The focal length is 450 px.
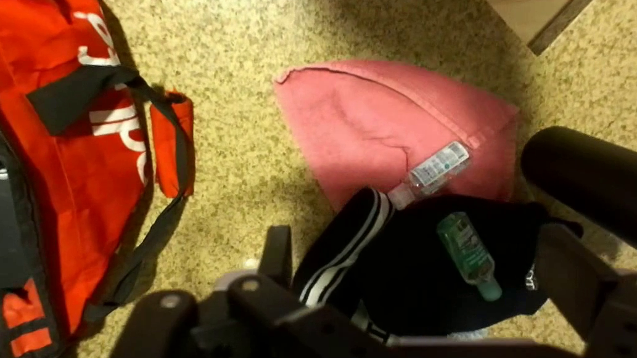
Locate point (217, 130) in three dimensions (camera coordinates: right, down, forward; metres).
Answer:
(-0.108, -0.051, 0.491)

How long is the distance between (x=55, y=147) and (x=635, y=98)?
59.1cm

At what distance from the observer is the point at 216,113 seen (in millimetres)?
485

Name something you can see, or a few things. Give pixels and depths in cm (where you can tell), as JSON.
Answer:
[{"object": "pink hemmed cloth", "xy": [360, 121], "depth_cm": 48.8}, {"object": "small green bottle", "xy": [465, 250], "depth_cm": 49.0}, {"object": "small clear bottle", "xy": [441, 167]}, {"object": "black tumbler", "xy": [618, 190], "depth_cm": 36.9}, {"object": "red GoodLife duffel bag", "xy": [84, 221], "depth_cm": 40.9}]

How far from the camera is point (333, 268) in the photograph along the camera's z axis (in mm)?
517

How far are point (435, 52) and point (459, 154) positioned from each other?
0.11 meters

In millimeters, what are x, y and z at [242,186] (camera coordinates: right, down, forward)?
(-85, 9, 511)

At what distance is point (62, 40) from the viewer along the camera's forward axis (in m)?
0.36

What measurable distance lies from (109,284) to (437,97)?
40.1 centimetres

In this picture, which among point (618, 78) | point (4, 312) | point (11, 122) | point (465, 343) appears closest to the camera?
point (465, 343)

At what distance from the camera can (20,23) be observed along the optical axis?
340 millimetres

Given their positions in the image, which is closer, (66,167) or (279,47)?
(66,167)

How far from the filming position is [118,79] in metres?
0.38

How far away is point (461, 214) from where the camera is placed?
0.49 metres

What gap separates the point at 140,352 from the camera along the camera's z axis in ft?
0.30

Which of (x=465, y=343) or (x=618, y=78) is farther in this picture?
(x=618, y=78)

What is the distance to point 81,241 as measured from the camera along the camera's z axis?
414 mm

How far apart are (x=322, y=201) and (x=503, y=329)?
1.027 ft
